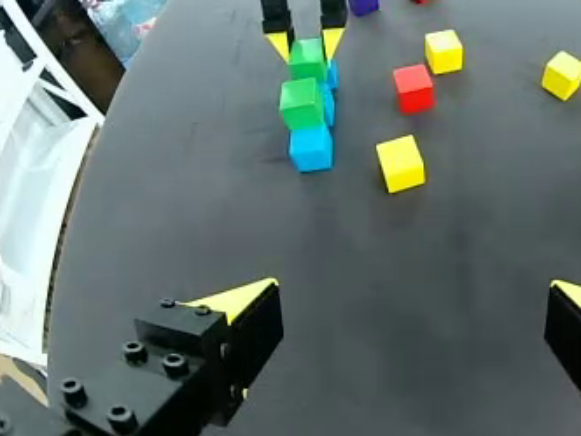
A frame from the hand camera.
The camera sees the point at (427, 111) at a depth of 31 cm.
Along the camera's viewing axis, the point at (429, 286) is 25 cm out.
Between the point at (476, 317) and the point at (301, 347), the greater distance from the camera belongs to the point at (301, 347).
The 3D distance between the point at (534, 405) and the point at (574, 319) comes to 18 cm.
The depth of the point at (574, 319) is 7 cm.
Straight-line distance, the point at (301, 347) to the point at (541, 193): 23 cm.
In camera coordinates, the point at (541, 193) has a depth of 24 cm.
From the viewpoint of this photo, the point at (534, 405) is 19 cm away.
